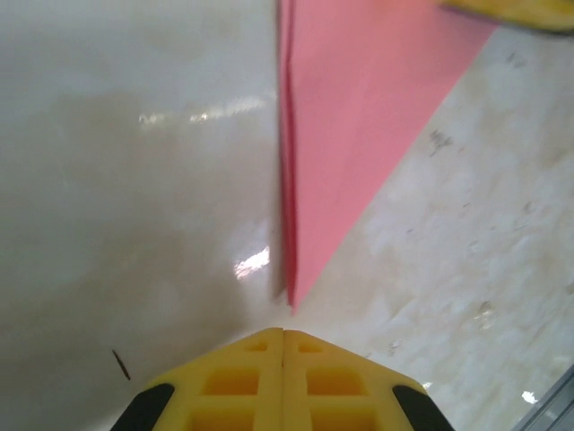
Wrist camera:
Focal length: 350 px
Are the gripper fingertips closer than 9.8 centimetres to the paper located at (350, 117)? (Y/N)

Y

